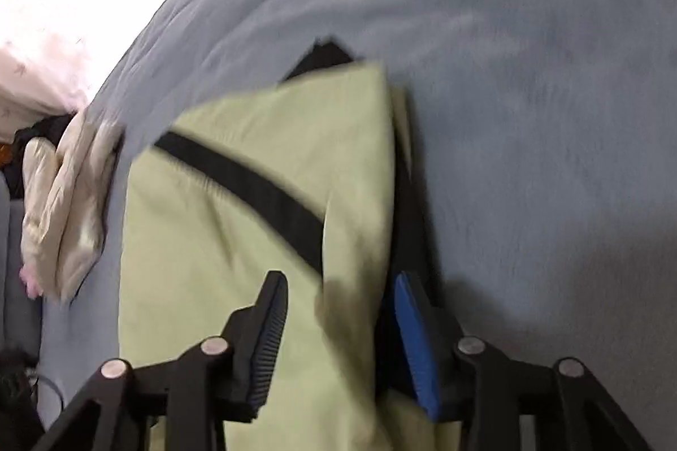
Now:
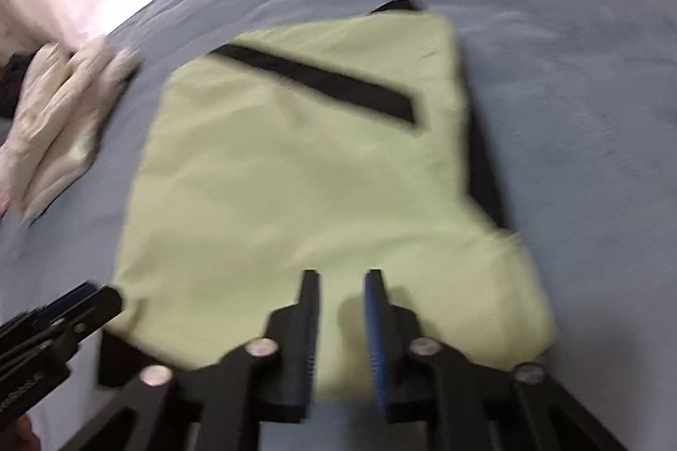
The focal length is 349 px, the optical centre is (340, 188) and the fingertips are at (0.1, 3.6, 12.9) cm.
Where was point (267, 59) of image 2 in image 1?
[199, 154]
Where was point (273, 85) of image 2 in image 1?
[203, 188]
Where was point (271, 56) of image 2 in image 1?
[203, 148]
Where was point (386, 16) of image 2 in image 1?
[304, 84]
